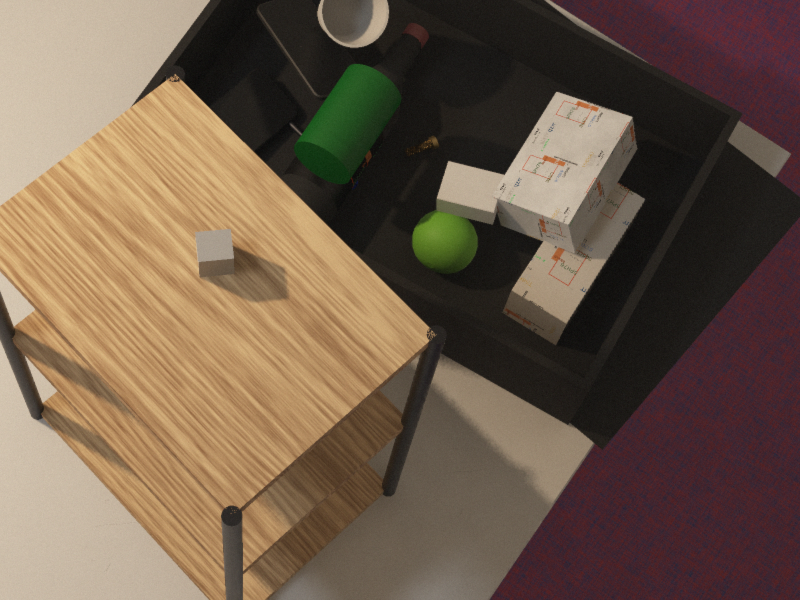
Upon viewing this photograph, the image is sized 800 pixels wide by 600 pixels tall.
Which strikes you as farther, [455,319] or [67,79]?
[67,79]

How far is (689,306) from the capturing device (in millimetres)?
1893

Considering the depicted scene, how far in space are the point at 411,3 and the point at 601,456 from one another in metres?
0.960

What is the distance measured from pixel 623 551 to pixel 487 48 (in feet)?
3.199

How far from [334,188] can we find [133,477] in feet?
1.304

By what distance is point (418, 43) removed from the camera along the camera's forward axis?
1931mm

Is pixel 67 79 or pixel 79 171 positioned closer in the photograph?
pixel 79 171

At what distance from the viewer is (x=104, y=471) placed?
5.714 feet

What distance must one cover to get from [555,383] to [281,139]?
18.14 inches

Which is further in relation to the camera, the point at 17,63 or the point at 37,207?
the point at 17,63

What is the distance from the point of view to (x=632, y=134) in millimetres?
1835

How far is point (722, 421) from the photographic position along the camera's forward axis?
2.697 metres

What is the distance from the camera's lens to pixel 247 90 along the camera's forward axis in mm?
1906

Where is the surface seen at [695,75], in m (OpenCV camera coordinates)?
(0.546, -0.415, 2.947)

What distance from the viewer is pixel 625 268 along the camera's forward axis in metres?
1.901

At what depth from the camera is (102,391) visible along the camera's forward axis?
5.015 ft

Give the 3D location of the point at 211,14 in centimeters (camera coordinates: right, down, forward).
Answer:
(-21.8, -33.1, 184.7)
